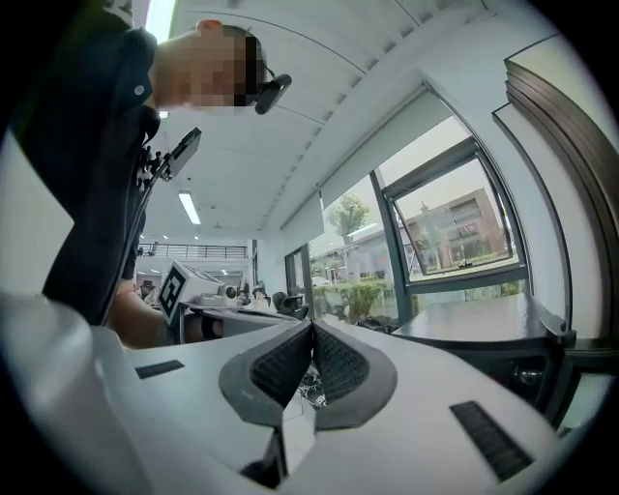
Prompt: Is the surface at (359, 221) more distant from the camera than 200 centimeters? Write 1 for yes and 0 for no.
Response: 0

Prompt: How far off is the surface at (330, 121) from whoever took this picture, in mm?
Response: 1387 millimeters

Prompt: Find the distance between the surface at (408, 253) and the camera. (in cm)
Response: 108.8 centimeters

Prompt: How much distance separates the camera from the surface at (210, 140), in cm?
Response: 138.2 centimeters

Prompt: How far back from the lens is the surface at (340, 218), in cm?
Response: 181.7 centimeters

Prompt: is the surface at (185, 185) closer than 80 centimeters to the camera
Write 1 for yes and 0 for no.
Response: 0

